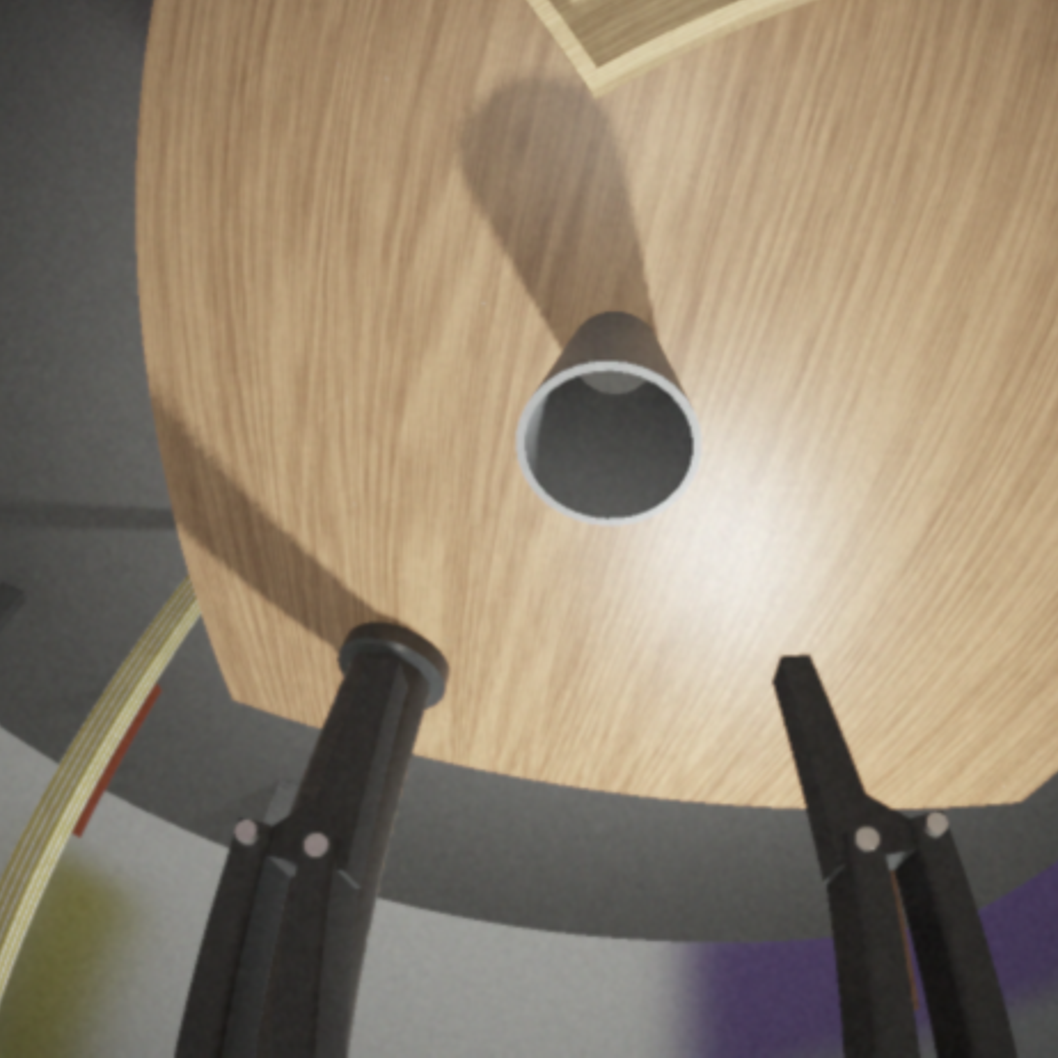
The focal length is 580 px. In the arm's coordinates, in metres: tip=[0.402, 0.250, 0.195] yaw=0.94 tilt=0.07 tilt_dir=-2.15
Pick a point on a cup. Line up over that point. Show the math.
Cup: pixel (610, 427)
Spot straight below the gripper: (612, 364)
Gap right in the picture ≈ 0.000 m
Gap up in the picture ≈ -0.020 m
Picture right, in the arm's axes = (cos(yaw), sin(yaw)) = (cos(0.94), sin(0.94)) = (0.590, 0.808)
Picture up, in the arm's axes = (-sin(yaw), cos(yaw)) = (-0.808, 0.590)
Move = gap right · picture right + gap up · picture up = 0.000 · (0.590, 0.808) + (-0.020) · (-0.808, 0.590) = (0.016, -0.012) m
Goal = tip + move = (0.402, 0.250) + (0.016, -0.012) = (0.418, 0.238) m
Length of the move = √(0.016² + (-0.012)²) = 0.02000 m
Already lined up (within 0.02 m)? 0.02000 ≥ 0.02, so no
